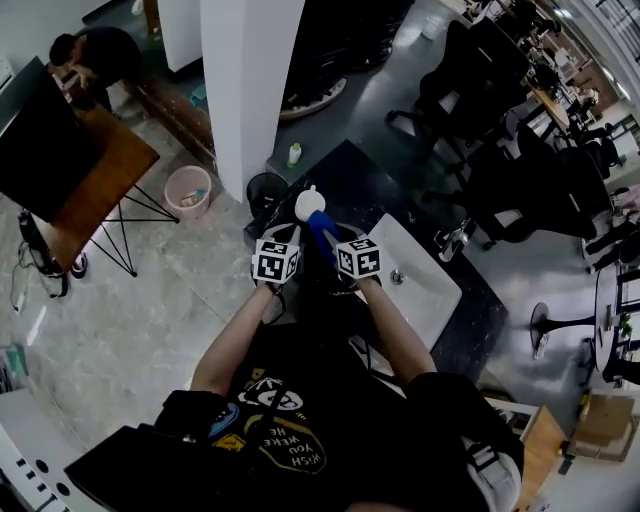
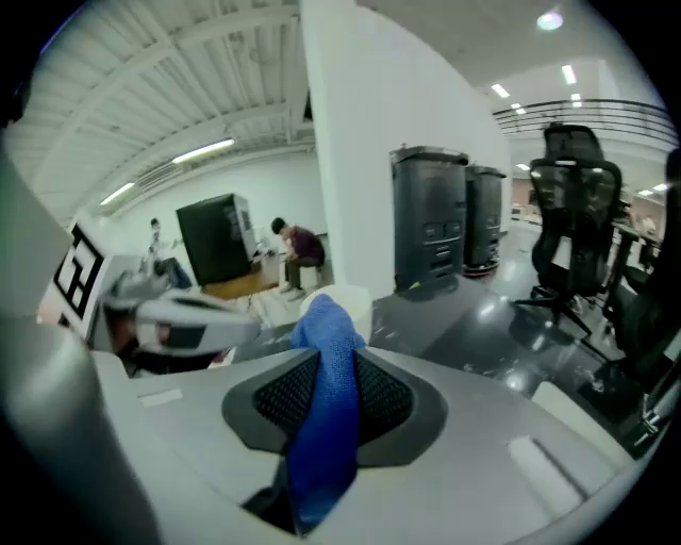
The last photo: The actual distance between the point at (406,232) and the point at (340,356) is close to 93 centimeters.
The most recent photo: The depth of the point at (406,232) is 89 centimeters.
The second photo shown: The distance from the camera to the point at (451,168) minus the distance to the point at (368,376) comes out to 67 centimeters.
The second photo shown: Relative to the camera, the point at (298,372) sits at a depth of 8 centimeters.
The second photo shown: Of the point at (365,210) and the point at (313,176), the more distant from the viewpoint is the point at (313,176).
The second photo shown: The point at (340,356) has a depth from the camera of 10 centimeters.
